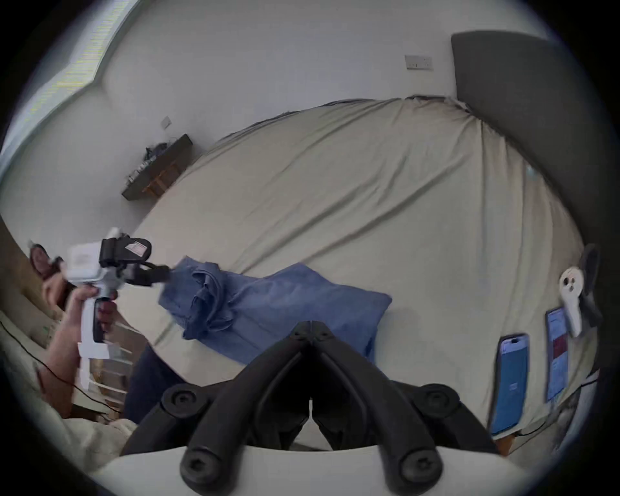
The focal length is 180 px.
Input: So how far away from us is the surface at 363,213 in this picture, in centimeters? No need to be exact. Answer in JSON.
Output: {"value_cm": 35}
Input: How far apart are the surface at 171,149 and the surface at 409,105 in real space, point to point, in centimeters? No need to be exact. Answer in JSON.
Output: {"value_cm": 188}
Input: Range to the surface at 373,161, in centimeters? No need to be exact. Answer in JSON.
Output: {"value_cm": 45}
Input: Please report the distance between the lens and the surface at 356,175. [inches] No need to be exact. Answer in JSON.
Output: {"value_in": 17}
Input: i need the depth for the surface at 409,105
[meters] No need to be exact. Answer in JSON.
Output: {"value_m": 0.70}
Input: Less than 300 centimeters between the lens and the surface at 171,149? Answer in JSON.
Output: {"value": true}
